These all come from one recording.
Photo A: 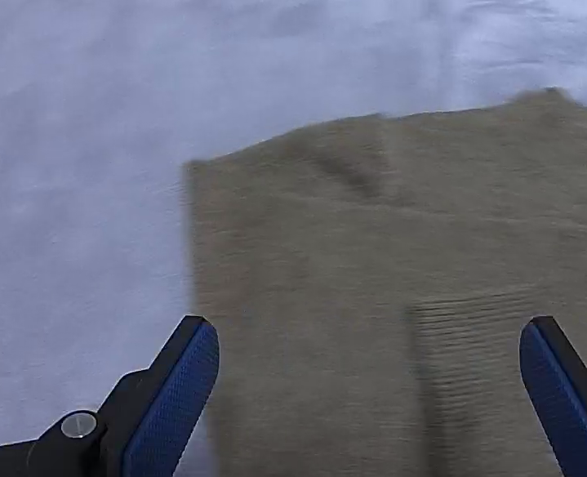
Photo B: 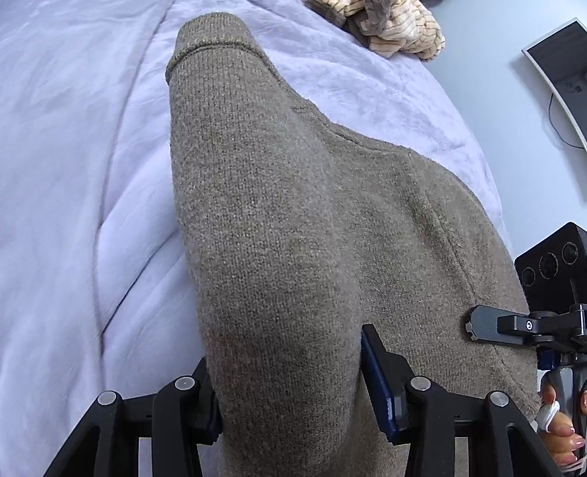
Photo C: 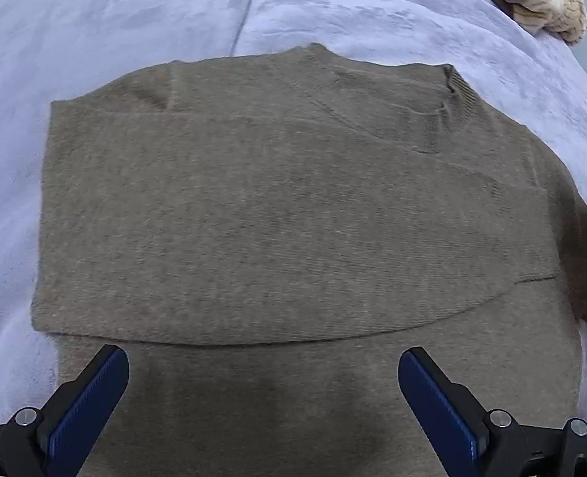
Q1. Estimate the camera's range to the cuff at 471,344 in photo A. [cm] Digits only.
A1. 17.6

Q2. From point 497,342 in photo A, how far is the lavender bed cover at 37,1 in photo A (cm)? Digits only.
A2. 27.4

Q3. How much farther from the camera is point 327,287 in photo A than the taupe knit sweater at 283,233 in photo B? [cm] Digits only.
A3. 10.5

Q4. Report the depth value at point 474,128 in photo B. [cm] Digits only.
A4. 100.2

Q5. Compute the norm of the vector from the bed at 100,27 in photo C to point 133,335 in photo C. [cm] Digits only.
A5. 23.4

